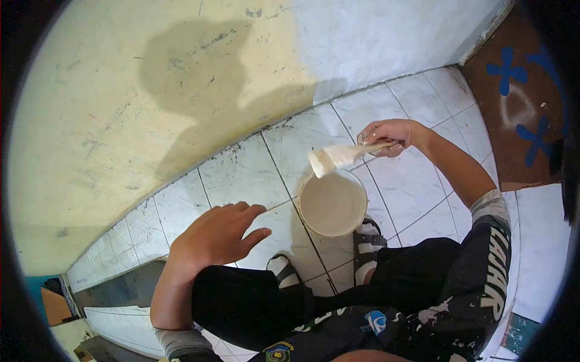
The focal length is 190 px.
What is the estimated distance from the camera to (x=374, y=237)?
57.0 cm

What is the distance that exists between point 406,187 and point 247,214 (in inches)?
24.79

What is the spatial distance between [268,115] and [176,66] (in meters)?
0.394

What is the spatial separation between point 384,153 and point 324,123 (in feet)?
1.303

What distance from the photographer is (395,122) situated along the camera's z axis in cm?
31.2

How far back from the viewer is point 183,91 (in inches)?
12.87

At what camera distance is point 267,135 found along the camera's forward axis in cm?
69.6

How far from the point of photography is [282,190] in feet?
2.178

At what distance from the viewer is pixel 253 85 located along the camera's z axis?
429 millimetres

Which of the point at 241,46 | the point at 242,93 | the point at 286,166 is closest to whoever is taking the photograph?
the point at 241,46

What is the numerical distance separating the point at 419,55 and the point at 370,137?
2.234 feet

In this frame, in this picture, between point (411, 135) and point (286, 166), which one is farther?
point (286, 166)

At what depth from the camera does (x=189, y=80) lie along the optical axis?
31.0cm

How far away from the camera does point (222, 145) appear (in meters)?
0.672

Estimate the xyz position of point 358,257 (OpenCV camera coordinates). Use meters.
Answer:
(0.219, 0.261, 0.567)

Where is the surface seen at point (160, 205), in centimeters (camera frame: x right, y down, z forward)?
(-62.7, 12.0, 70.5)

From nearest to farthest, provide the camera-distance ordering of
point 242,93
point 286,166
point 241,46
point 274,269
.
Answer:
point 241,46 < point 242,93 < point 274,269 < point 286,166

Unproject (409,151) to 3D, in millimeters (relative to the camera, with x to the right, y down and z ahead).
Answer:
(472, -116, 647)

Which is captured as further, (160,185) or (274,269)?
(160,185)

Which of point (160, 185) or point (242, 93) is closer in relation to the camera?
point (242, 93)

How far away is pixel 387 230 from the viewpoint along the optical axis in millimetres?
615

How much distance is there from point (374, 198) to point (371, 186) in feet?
0.154

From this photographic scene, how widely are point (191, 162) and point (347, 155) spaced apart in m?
0.614
